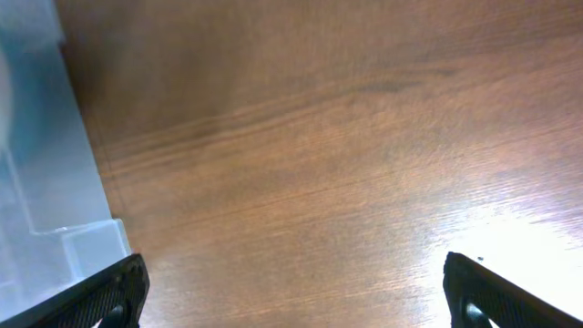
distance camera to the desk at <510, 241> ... 269 mm
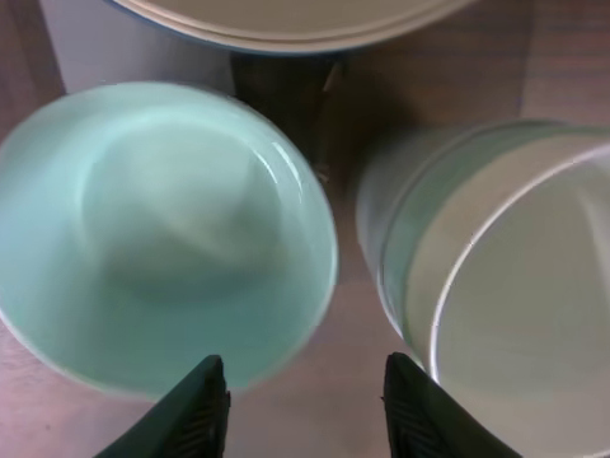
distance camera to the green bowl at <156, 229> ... 193 mm
